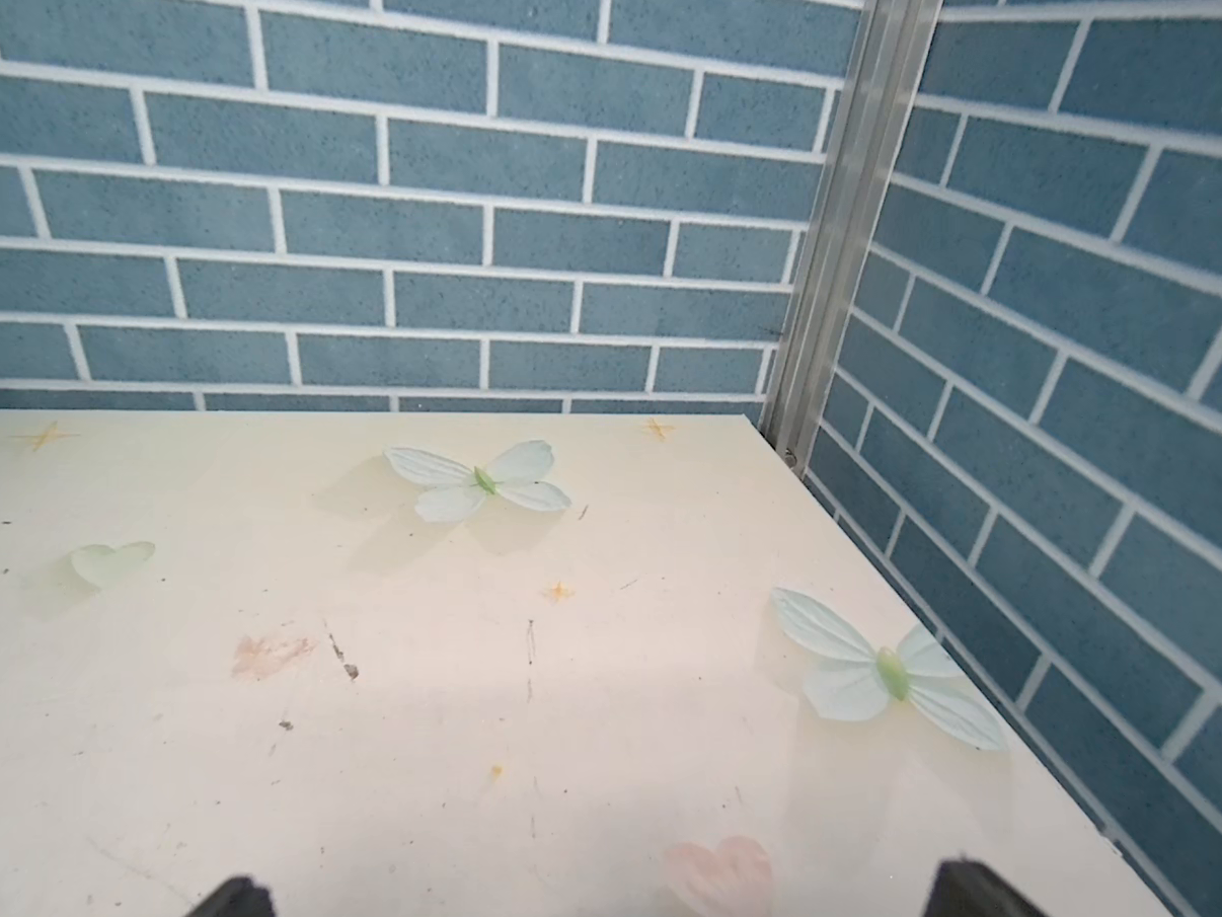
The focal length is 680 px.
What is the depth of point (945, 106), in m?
0.407
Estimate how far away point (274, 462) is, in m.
0.406
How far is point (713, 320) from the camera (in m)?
0.512
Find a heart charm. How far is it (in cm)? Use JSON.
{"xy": [721, 883], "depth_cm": 22.7}
